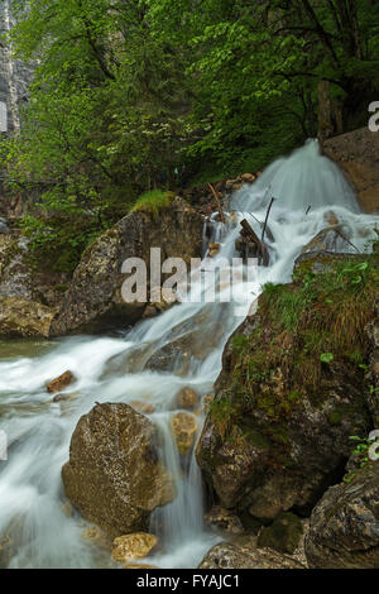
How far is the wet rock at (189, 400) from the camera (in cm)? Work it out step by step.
Opposite edges: (176, 398), (200, 398)
Real size ~ 27.2 cm
Size in the image = 200 - 176 = 24 px
Focal length ~ 360 px
Distance from the camera = focal length * real size / size in the image = 360 * 27.2 / 24 = 408.0 cm
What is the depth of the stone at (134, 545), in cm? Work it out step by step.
Opposite edges: (111, 550), (157, 542)
Real size ~ 37.7 cm
Size in the image = sqrt((157 - 111)**2 + (550 - 542)**2) = 47 px
Distance from the camera = focal length * real size / size in the image = 360 * 37.7 / 47 = 288.8 cm
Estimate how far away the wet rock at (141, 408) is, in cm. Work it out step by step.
Opposite edges: (130, 403), (154, 410)
Real size ~ 28.9 cm
Size in the image = sqrt((154 - 130)**2 + (410 - 403)**2) = 25 px
Distance from the camera = focal length * real size / size in the image = 360 * 28.9 / 25 = 416.2 cm
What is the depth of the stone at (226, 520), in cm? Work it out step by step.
Opposite edges: (207, 512), (243, 532)
Real size ~ 35.2 cm
Size in the image = sqrt((243 - 207)**2 + (532 - 512)**2) = 41 px
Distance from the camera = focal length * real size / size in the image = 360 * 35.2 / 41 = 309.1 cm
